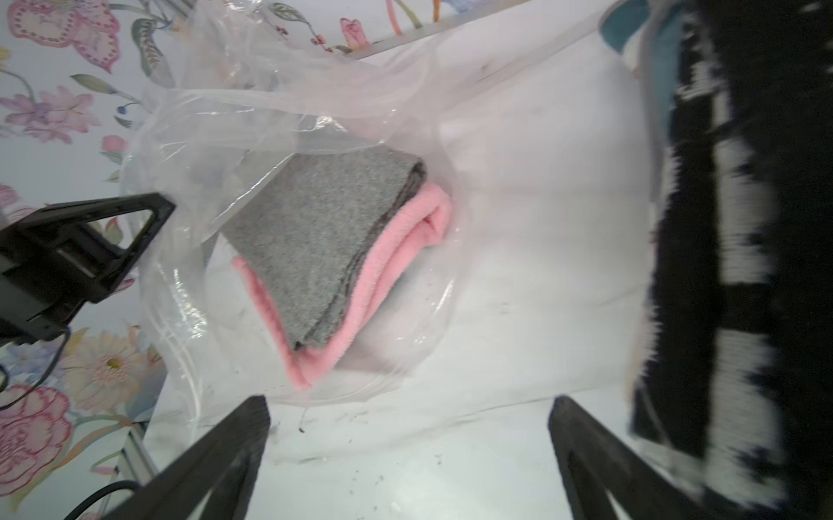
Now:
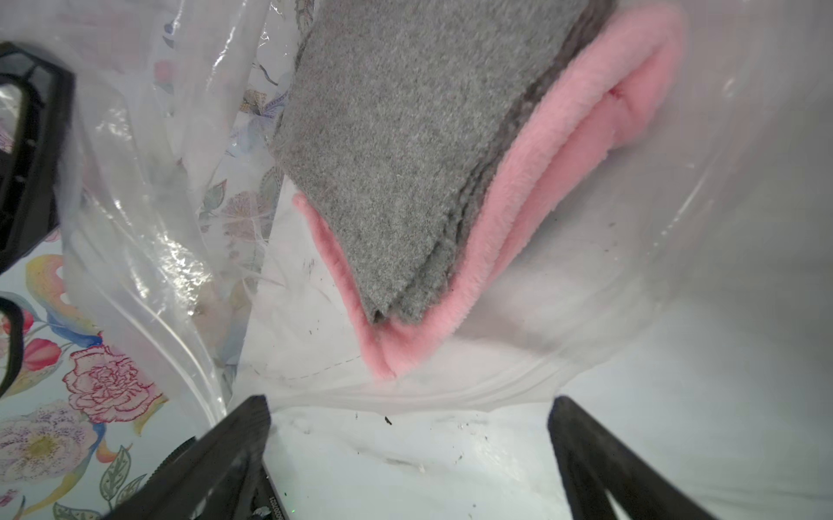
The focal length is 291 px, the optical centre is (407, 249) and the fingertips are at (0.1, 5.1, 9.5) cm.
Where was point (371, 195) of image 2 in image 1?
[295, 265]
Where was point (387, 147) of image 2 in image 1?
[307, 236]
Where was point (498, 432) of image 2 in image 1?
[373, 416]
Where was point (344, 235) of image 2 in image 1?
[276, 290]
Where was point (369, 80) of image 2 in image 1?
[298, 190]
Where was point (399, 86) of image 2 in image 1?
[316, 199]
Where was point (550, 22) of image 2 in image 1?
[391, 185]
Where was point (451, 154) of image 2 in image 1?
[343, 246]
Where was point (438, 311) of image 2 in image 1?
[336, 338]
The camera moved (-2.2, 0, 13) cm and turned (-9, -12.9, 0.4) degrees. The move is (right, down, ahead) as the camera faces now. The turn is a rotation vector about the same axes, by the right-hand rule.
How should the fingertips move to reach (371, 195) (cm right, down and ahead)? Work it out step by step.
Same point in image 1: (295, 265)
Lens distortion: small, but non-square pixels can throw off triangulation
Estimated depth ≈ 20.4 cm
Right of the camera ≈ -2.5 cm
Down from the camera ≈ -3.5 cm
Offset = (right, down, depth) - fingertips = (-2.5, -3.5, 20.4) - (0.1, 5.1, 9.5) = (-2.6, -8.6, 10.9) cm
Is that point where the fingertips would close? no
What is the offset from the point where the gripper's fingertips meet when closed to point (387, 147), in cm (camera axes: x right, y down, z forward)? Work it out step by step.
Same point in image 1: (307, 236)
Lens distortion: small, but non-square pixels can throw off triangulation
Estimated depth ≈ 19.7 cm
Right of the camera ≈ -1.3 cm
Down from the camera ≈ -6.5 cm
Offset = (right, down, depth) - fingertips = (-1.3, -6.5, 19.7) - (0.1, 5.1, 9.5) = (-1.4, -11.6, 10.2) cm
Is that point where the fingertips would close? no
